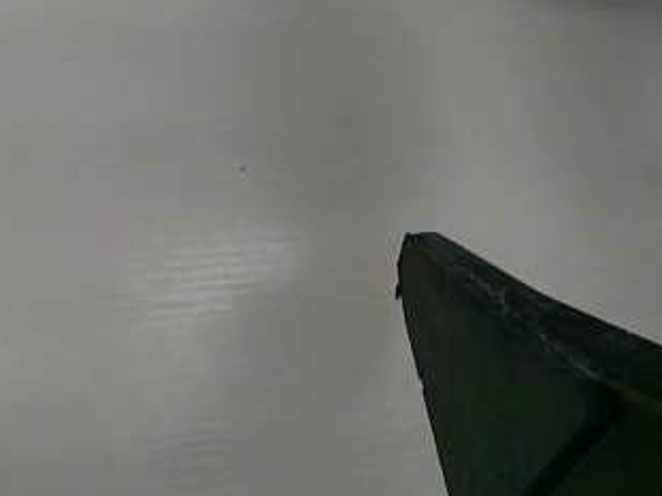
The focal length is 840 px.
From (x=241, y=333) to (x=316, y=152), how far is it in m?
0.089

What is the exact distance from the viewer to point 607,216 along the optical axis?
0.440 meters

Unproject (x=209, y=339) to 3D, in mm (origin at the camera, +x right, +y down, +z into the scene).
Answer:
(-50, 37, 342)

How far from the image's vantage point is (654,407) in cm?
7.8

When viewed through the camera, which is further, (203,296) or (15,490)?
(203,296)

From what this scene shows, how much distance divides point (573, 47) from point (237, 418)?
0.266m

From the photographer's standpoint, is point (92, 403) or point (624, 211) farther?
point (624, 211)

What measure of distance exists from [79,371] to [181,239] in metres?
0.068

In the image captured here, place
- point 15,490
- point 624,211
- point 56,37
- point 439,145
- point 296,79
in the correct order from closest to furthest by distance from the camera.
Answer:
point 15,490 → point 56,37 → point 296,79 → point 439,145 → point 624,211

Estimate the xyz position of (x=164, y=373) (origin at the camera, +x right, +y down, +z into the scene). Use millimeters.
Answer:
(-66, 50, 332)

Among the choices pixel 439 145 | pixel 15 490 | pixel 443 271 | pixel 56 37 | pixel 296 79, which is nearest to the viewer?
pixel 443 271

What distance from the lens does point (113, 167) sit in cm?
33.8

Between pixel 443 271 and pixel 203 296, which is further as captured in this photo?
pixel 203 296

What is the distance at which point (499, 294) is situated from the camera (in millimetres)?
115

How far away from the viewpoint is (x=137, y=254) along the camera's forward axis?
0.336 metres

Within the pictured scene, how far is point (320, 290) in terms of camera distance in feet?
1.204

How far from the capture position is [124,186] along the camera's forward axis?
1.111ft

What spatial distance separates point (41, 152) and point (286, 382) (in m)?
0.138

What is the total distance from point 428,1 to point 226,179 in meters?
0.148

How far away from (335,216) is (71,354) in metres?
0.130

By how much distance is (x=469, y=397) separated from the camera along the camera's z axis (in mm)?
122

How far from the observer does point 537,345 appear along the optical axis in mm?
98

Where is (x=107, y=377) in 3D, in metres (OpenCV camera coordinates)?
(-0.087, 0.051, 0.322)
